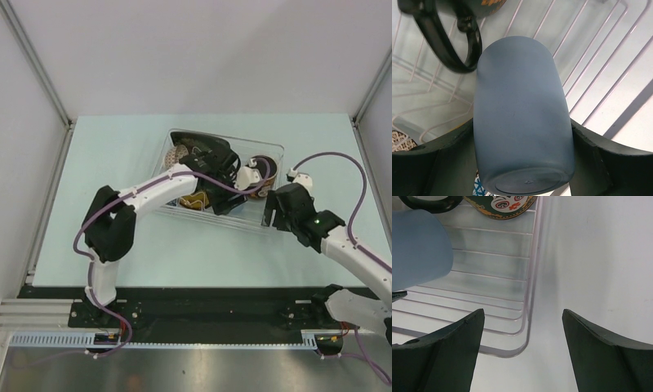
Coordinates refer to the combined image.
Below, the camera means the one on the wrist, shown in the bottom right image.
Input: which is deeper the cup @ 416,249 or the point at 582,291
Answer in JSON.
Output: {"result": "point at 582,291"}
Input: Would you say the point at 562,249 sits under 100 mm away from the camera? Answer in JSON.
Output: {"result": false}
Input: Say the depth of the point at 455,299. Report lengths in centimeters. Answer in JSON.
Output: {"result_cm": 25.8}
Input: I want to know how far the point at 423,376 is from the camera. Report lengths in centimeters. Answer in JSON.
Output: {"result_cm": 6.4}
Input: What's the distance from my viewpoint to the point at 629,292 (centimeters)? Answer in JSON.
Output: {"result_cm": 21.9}
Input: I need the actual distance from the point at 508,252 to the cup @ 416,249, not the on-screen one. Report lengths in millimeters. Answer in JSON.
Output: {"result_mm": 121}
